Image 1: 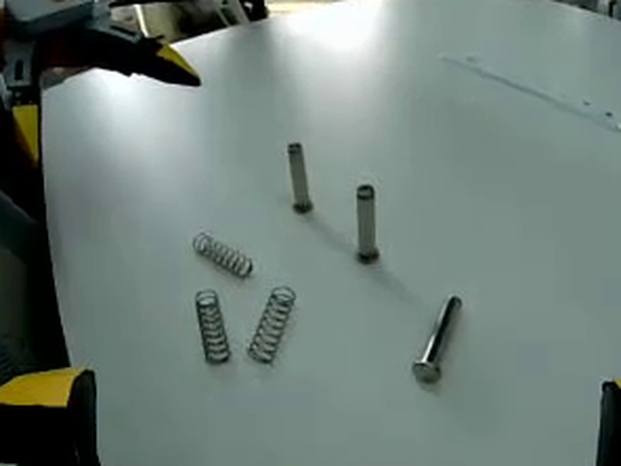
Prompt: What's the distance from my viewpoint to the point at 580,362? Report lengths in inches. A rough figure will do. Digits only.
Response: 9

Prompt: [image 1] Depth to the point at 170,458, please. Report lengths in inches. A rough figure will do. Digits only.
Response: 8

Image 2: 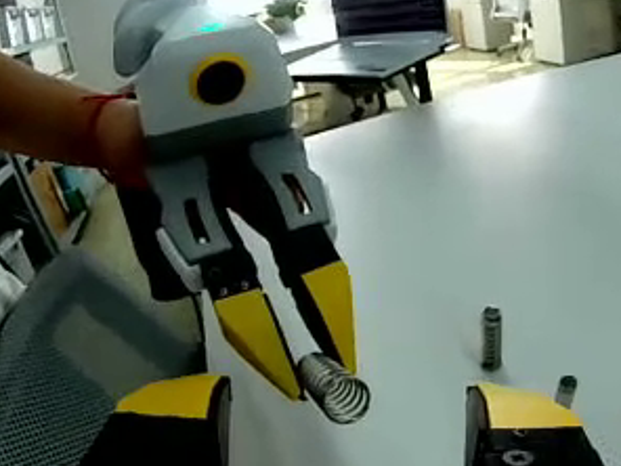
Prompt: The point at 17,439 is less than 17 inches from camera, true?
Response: yes

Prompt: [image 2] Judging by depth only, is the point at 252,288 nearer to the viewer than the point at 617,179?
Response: yes

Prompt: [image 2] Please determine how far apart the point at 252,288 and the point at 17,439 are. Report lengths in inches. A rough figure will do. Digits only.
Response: 8

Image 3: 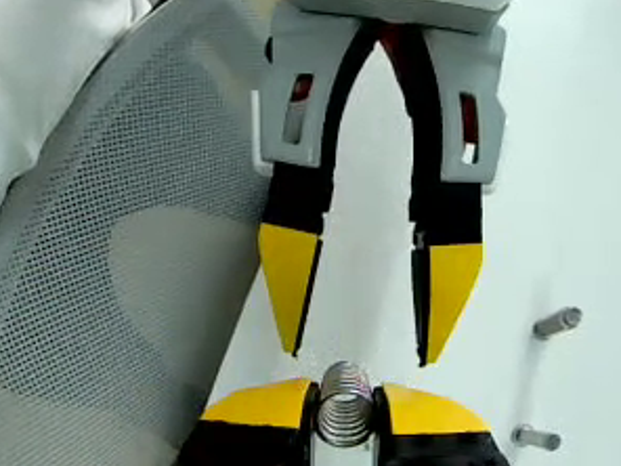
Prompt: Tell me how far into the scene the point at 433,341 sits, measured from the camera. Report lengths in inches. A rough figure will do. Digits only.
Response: 6

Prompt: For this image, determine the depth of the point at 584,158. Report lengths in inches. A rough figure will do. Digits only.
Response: 13

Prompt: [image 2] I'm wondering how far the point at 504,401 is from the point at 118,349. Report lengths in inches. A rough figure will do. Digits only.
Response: 13

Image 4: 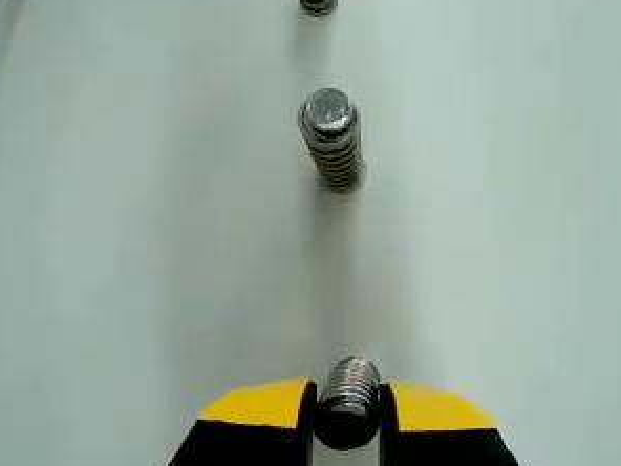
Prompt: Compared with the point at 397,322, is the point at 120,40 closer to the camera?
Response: no

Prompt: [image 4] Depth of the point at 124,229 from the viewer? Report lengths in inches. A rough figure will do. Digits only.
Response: 7

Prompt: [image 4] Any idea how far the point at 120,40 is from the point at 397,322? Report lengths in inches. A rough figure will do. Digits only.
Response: 7

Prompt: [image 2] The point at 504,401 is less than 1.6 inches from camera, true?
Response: no

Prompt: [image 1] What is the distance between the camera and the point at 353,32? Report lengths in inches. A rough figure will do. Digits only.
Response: 29

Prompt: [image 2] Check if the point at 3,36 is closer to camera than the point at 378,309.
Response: no

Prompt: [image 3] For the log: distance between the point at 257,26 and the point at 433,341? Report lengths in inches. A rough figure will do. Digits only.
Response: 11

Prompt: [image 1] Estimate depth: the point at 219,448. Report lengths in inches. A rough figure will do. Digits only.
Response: 9

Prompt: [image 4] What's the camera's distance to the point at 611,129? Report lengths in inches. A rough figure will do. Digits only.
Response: 6

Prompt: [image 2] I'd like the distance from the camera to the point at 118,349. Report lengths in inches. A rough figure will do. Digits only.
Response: 13

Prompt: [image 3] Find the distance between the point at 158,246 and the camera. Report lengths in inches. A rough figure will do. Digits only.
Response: 12

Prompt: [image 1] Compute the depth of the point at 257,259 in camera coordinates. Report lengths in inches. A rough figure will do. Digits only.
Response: 13

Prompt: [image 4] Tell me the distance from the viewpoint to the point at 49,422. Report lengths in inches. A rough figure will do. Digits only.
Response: 6

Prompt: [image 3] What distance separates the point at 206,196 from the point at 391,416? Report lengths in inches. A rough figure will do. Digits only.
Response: 10

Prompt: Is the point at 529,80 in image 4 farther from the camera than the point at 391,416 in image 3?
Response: yes

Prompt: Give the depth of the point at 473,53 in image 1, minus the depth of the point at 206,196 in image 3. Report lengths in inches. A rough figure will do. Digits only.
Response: 11

